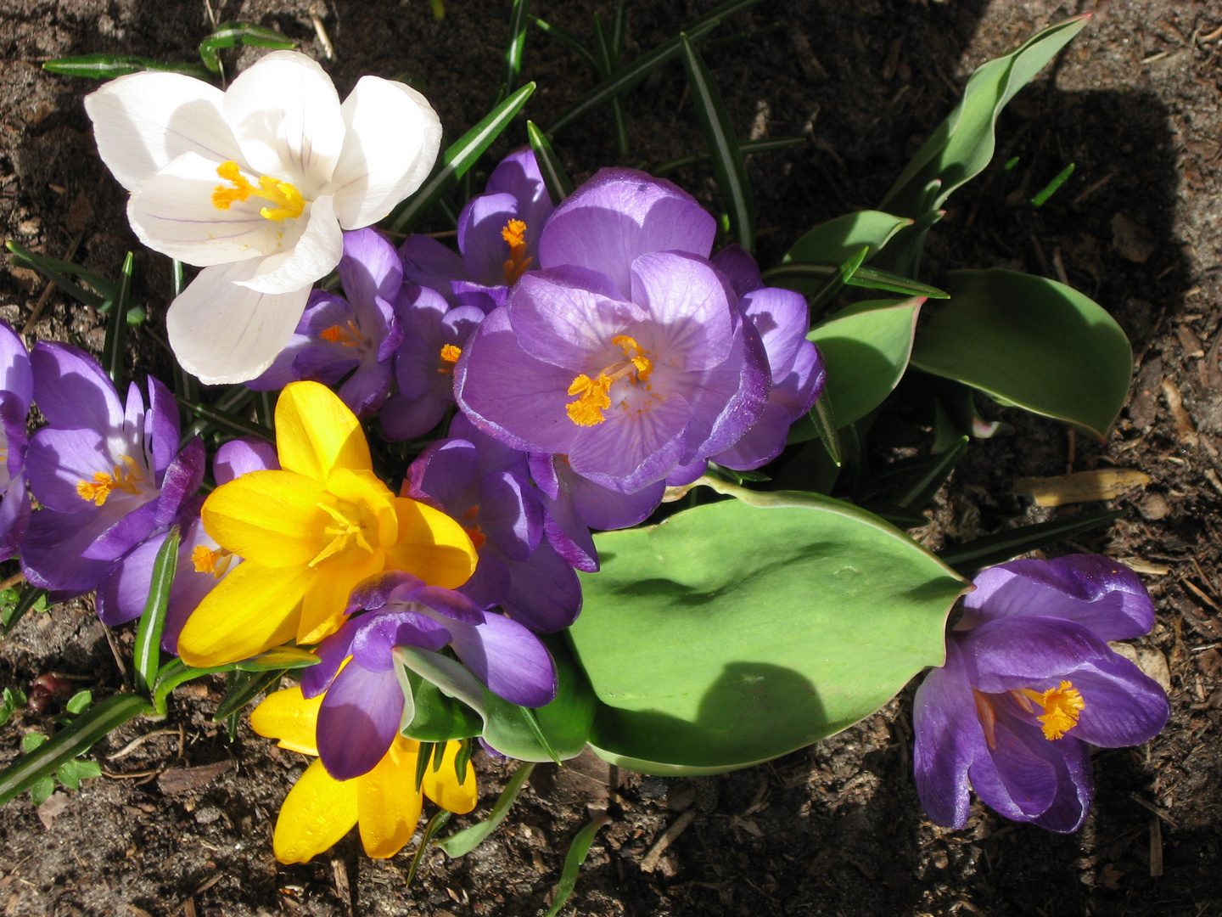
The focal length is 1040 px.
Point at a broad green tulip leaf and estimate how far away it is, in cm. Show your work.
Pixel: (752, 628)
Edges: (586, 672), (953, 574)
Span in pixels = sqrt((953 - 586)^2 + (672 - 574)^2) = 380 px
Physical span: about 7.9 cm
Distance = focal length * physical span / span in pixels = 1040 * 7.9 / 380 = 21.6 cm
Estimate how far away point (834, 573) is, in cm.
20.3
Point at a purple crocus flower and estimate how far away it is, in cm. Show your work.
Pixel: (619, 340)
Edges: (574, 469), (672, 186)
Span in pixels = sqrt((672 - 574)^2 + (469 - 186)^2) = 299 px
Physical span: about 5.5 cm
Distance = focal length * physical span / span in pixels = 1040 * 5.5 / 299 = 19.1 cm
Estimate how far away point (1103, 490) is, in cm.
29.2
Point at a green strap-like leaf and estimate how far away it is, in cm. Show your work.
Pixel: (721, 147)
Edges: (685, 35), (753, 250)
Span in pixels = sqrt((753 - 685)^2 + (250 - 35)^2) = 225 px
Physical span: about 5.2 cm
Distance = focal length * physical span / span in pixels = 1040 * 5.2 / 225 = 24.0 cm
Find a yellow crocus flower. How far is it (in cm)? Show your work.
Pixel: (313, 536)
Edges: (183, 658), (377, 477)
Span in pixels = sqrt((377 - 183)^2 + (658 - 477)^2) = 265 px
Physical span: about 4.9 cm
Distance = focal length * physical span / span in pixels = 1040 * 4.9 / 265 = 19.2 cm
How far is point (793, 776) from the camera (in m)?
0.276
